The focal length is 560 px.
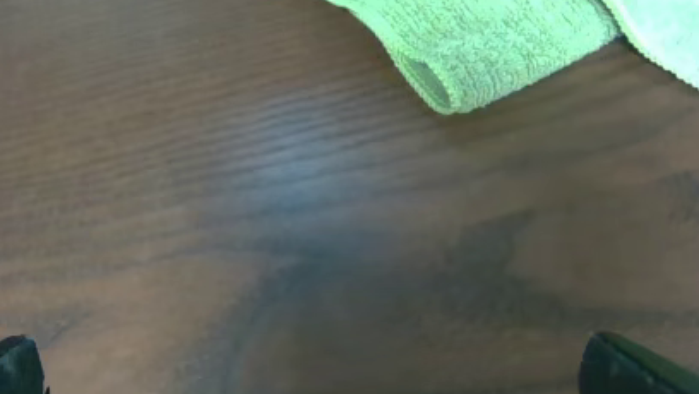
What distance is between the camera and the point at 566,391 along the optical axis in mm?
170

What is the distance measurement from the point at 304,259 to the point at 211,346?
0.041m

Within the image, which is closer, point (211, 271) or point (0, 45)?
point (211, 271)

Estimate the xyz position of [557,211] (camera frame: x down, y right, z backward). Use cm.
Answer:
(0.5, 7.0, -19.5)

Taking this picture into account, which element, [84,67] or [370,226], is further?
[84,67]

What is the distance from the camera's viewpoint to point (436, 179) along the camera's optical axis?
20.1 cm

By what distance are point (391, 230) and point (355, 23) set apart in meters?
0.094

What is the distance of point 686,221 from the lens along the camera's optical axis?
0.192 metres

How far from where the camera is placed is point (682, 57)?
21.4cm

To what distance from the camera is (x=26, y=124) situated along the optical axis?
0.218 metres

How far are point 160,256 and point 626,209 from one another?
0.160 m

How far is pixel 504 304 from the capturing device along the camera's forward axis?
0.182m

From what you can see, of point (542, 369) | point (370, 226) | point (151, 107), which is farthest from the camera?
point (151, 107)

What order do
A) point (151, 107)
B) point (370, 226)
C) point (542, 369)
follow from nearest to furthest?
point (542, 369), point (370, 226), point (151, 107)

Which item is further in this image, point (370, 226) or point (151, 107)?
point (151, 107)

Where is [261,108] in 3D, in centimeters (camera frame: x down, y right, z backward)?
(-3.5, -3.5, -21.7)

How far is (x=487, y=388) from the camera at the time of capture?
17.1 centimetres

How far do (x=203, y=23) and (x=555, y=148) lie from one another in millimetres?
153

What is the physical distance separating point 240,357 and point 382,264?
0.055 metres

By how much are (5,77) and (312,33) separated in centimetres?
13.6

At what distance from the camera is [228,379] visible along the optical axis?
0.174 m

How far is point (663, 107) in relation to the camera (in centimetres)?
21.0

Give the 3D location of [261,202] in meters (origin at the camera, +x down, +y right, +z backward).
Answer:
(0.002, -0.032, -0.199)
